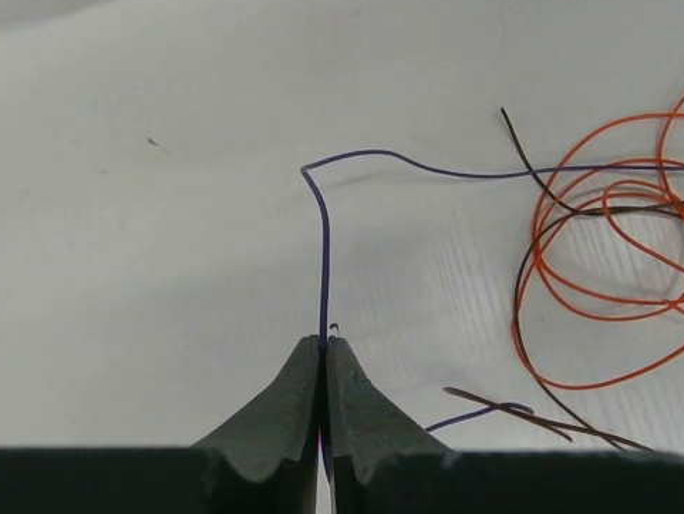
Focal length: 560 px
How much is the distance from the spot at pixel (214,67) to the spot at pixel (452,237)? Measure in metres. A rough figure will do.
0.16 m
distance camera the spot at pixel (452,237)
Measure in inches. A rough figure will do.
12 in
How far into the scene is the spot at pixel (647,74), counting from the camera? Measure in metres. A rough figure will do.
0.29 m
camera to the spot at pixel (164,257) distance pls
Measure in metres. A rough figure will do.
0.31 m
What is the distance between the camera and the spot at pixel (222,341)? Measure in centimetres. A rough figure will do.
31 cm
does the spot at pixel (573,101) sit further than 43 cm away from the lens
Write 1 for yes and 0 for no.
0
